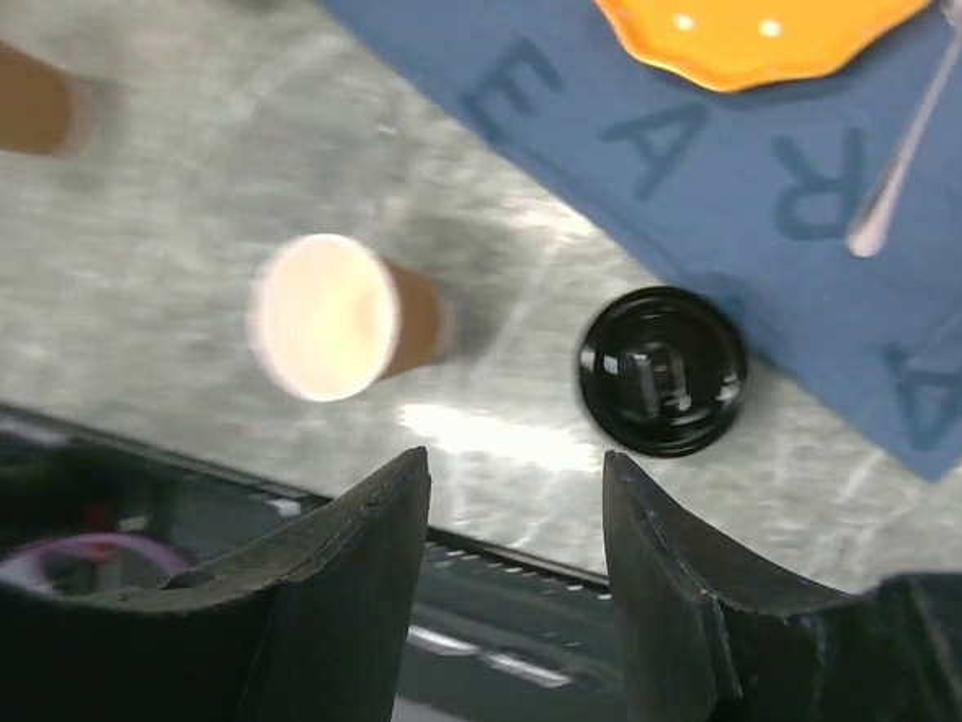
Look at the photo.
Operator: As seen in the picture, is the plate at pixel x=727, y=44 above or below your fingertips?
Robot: above
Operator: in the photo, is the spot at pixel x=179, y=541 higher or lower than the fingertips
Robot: lower
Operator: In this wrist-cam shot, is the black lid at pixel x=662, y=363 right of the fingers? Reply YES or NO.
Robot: YES
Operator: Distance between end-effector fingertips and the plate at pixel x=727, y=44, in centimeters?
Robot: 30.0 centimeters
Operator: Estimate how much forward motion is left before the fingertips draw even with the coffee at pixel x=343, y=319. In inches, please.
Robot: 8.9 inches
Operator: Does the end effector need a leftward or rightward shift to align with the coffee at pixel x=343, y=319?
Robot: left
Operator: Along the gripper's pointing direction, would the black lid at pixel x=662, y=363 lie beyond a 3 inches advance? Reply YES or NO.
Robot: YES
